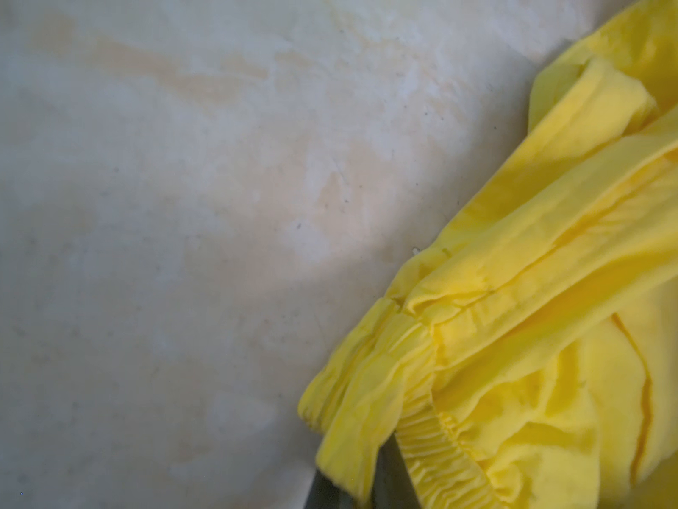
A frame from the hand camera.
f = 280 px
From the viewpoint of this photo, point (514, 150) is 14.2 cm away.
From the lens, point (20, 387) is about 7.2 cm away.
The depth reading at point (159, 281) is 8.4 cm.
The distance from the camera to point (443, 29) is 13.2 cm.
